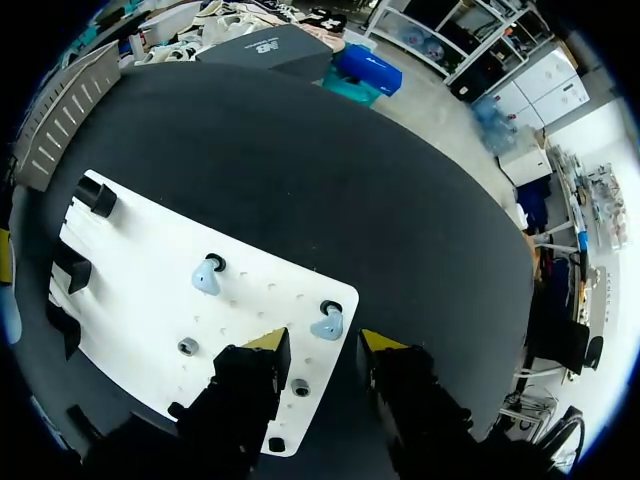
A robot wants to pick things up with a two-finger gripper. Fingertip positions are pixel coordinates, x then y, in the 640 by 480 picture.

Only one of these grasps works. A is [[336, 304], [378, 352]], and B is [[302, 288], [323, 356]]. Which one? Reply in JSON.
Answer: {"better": "B", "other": "finger_hits_object"}

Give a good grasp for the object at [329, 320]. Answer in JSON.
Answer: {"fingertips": [[293, 294], [343, 346]]}

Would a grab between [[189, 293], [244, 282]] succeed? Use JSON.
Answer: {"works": true}

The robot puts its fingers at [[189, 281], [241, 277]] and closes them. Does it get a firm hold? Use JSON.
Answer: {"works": true}

